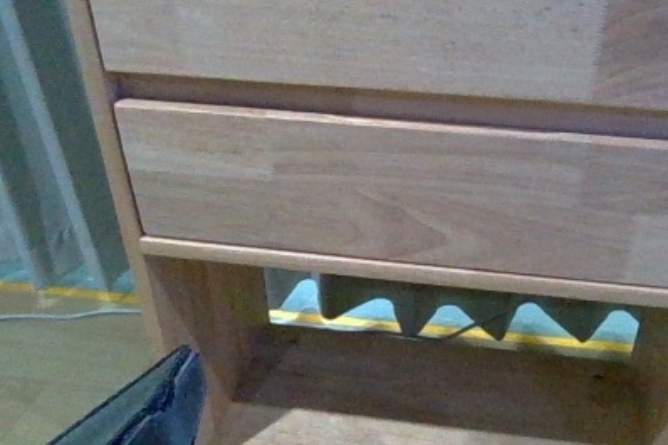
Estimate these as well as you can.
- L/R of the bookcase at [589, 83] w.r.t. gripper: Right.
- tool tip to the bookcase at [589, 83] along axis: 39.1 cm.
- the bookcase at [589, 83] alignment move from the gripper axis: 12.1 cm to the right, 7.5 cm down.
